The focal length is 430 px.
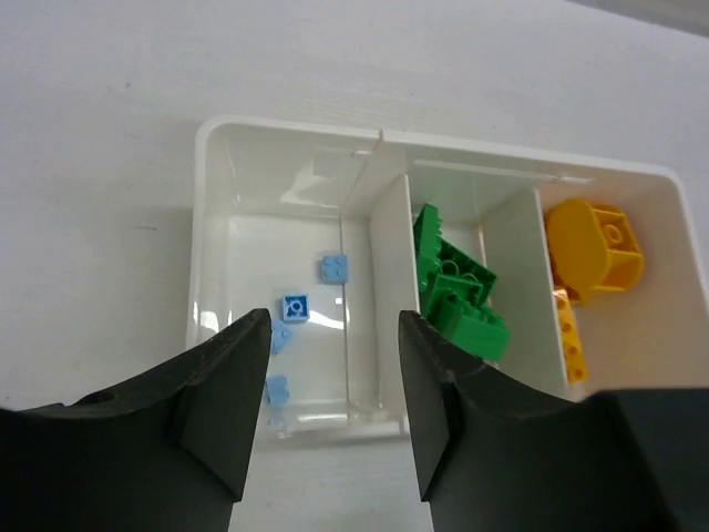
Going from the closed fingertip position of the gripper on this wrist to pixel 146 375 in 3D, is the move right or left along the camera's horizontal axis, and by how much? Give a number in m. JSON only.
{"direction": "left", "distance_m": 0.038}

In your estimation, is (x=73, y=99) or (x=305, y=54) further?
(x=305, y=54)

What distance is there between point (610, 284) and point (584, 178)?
2.82 inches

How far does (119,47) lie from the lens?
287mm

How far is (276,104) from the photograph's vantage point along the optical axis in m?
0.31

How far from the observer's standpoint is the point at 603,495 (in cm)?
3.6

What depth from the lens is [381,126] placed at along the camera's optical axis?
0.33 m

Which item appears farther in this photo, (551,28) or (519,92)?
(551,28)

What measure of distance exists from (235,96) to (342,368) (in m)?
0.20

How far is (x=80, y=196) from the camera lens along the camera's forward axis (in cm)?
25.7

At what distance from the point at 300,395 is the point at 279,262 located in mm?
84

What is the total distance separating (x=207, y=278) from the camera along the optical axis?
0.620 ft

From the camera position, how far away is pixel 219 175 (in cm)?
22.0

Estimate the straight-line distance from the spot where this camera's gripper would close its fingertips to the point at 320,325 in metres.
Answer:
0.13

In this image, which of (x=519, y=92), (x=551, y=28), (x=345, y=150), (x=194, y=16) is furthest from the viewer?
(x=551, y=28)

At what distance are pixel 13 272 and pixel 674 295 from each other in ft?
1.27

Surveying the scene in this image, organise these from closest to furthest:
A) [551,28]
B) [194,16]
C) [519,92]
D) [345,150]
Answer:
[345,150], [194,16], [519,92], [551,28]

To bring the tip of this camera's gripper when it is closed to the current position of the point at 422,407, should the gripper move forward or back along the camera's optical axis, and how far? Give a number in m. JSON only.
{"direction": "back", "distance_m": 0.046}

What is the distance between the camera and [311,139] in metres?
0.21

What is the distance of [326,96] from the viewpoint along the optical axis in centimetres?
32.3

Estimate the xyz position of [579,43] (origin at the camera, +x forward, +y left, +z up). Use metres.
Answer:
(0.422, -0.219, 0.225)

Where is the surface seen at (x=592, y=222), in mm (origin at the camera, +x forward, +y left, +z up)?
(273, -149, 32)

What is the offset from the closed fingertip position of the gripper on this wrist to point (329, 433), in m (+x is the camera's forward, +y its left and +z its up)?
(0.025, 0.005, -0.049)

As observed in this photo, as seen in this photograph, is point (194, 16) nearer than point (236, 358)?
No

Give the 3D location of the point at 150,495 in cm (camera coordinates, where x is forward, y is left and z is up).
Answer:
(6.5, 3.1, -3.4)

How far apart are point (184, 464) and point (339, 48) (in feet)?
1.10

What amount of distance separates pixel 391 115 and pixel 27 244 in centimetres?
25.5
